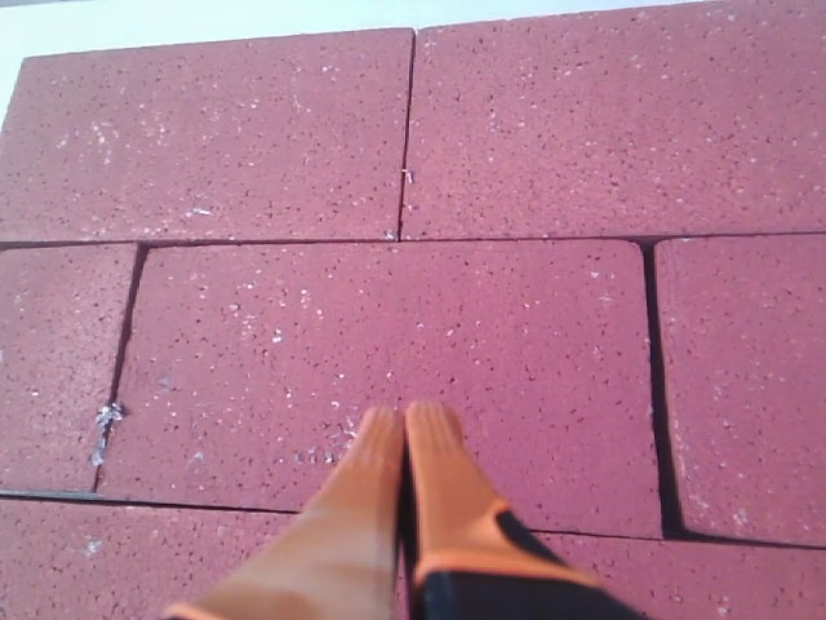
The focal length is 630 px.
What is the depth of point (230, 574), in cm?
26.2
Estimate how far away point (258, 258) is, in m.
0.307
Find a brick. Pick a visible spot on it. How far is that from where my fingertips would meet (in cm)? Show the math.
Where the fingertips would meet: at (408, 452), depth ≈ 12.0 cm
Brick: at (741, 300), depth ≈ 25.4 cm
Forward = object depth - fingertip depth = 25.4 - 12.0 = 13.4 cm
Right of the fingertips ≈ 13.2 cm
Down from the fingertips ≈ -2.5 cm
Straight-line distance = √(forward² + right² + down²) = √(13.4² + 13.2² + (-2.5)²) = 19.0 cm
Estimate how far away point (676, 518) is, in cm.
23.7
